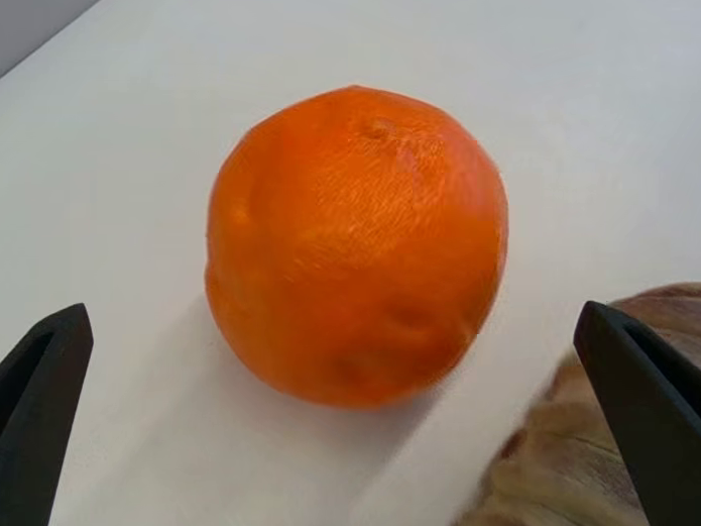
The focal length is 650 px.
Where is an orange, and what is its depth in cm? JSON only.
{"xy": [357, 244], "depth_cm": 13.2}
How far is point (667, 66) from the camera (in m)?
0.233
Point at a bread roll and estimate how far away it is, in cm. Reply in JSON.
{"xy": [606, 504], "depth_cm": 14.2}
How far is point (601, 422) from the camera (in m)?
0.152
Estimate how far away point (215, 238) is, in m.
0.149
